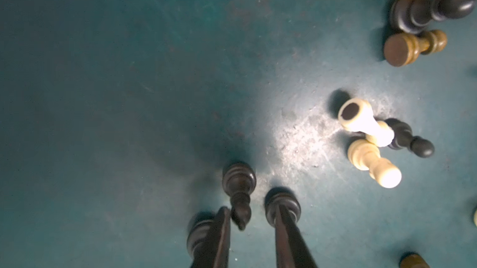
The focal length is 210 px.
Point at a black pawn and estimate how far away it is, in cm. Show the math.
Position in the image: (239, 182)
Endpoints: (233, 220), (242, 162)
Span in the image = √((242 − 233)² + (220 − 162)²) = 59 px
Physical span ≈ 3.0 cm
Depth = focal length × physical span / span in the image = 210 × 3.0 / 59 = 10.7 cm
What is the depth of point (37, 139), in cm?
11.1
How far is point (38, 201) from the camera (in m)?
0.117
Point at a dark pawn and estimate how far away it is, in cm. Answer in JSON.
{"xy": [421, 146], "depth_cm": 10.2}
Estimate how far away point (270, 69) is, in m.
0.111
